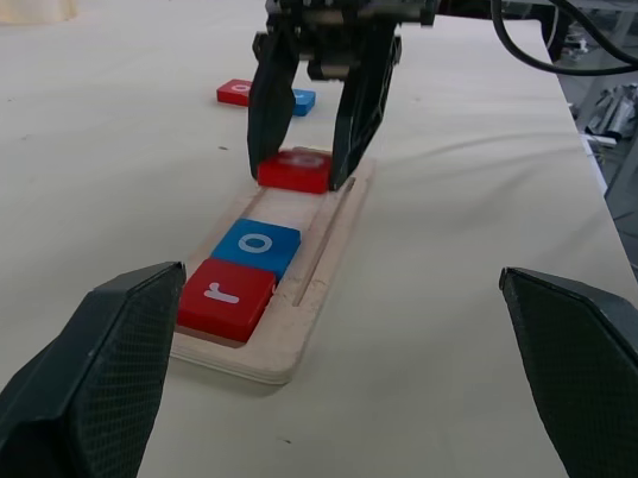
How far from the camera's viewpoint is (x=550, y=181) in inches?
12.36

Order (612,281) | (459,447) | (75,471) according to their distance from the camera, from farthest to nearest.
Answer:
(612,281)
(459,447)
(75,471)

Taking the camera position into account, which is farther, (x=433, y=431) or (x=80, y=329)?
(x=433, y=431)

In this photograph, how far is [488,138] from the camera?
1.199 ft

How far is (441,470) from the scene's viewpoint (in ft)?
0.48

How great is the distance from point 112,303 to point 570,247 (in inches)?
9.82

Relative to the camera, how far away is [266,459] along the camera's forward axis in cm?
14.6

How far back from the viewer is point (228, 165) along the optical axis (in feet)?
0.99

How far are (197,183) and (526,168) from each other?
0.730 feet

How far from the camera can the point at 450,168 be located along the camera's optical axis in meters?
0.32

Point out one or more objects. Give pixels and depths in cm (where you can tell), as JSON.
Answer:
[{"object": "blue block", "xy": [302, 104]}, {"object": "red block", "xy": [237, 90], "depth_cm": 38.4}]

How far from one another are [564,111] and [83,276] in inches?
16.27

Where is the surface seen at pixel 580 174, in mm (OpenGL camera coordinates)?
(181, 45, -325)

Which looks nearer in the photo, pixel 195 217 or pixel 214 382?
pixel 214 382

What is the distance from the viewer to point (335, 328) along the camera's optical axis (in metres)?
0.19

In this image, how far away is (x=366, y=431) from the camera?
0.16m

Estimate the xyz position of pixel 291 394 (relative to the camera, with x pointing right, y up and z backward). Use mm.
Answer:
(-10, -56, -166)

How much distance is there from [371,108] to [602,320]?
0.509 feet
